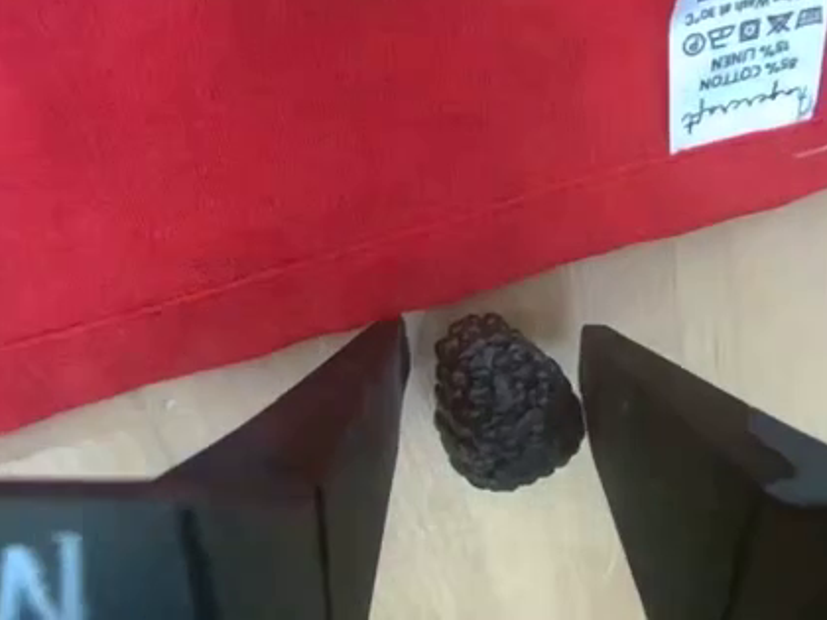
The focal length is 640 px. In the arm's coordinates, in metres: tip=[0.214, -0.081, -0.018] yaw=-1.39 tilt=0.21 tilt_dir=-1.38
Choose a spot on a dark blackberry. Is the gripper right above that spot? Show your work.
Dark blackberry: pixel (501, 400)
Going straight down, the gripper lands at: (488, 373)
Error right in the image ≈ -0.001 m
Error up in the image ≈ 0.003 m
Image right, in the arm's axes = (cos(yaw), sin(yaw)) = (cos(-1.39), sin(-1.39)) = (0.180, -0.984)
Image up, in the arm's axes = (-sin(yaw), cos(yaw)) = (0.984, 0.180)
Move = error right · image right + error up · image up = -0.001 · (0.180, -0.984) + 0.003 · (0.984, 0.180) = (0.003, 0.002) m
New position = tip + move = (0.214, -0.081) + (0.003, 0.002) = (0.217, -0.079) m
Length of the move = √(0.003² + 0.002²) = 0.004 m
Lined up (within 0.02 m)? 0.004 < 0.02, so yes
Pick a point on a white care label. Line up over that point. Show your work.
White care label: pixel (753, 30)
Going straight down, the gripper lands at: (488, 373)
Error right in the image ≈ 0.038 m
Error up in the image ≈ 0.055 m
Image right, in the arm's axes = (cos(yaw), sin(yaw)) = (cos(-1.39), sin(-1.39)) = (0.180, -0.984)
Image up, in the arm's axes = (-sin(yaw), cos(yaw)) = (0.984, 0.180)
Move = error right · image right + error up · image up = 0.038 · (0.180, -0.984) + 0.055 · (0.984, 0.180) = (0.061, -0.027) m
New position = tip + move = (0.214, -0.081) + (0.061, -0.027) = (0.275, -0.108) m
Length of the move = √(0.061² + (-0.027)²) = 0.067 m
Already lined up (within 0.02 m)? 0.067 ≥ 0.02, so no
